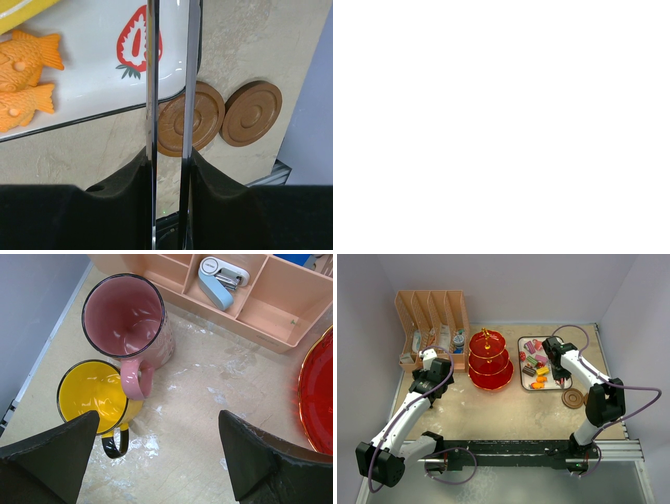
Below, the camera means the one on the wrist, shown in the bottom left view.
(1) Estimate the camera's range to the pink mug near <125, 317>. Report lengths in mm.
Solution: I'd say 273 millimeters.
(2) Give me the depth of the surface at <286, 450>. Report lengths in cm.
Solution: Somewhere near 7.5 centimeters.
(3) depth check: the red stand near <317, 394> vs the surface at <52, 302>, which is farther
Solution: The surface at <52, 302> is more distant.
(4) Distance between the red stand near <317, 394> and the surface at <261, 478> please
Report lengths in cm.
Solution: That's roughly 25.6 centimeters.
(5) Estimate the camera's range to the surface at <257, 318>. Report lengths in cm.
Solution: The camera is 30.1 centimeters from the surface at <257, 318>.
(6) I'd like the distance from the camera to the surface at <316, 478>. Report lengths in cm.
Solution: Around 5.2 centimeters.
